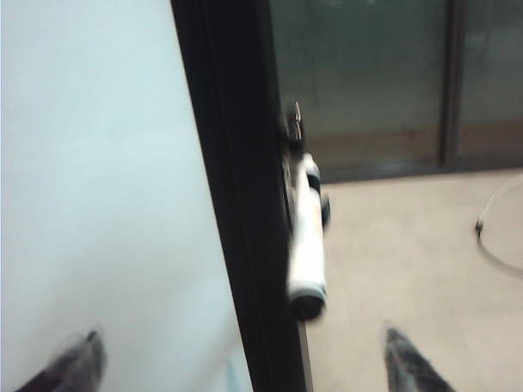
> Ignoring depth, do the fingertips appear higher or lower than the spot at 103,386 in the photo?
higher
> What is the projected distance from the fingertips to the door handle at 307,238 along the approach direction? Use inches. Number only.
3.1
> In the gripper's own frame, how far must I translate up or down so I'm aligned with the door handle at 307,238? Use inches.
1.3 down
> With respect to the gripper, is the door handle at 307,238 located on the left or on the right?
right
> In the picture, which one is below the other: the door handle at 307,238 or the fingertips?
the fingertips
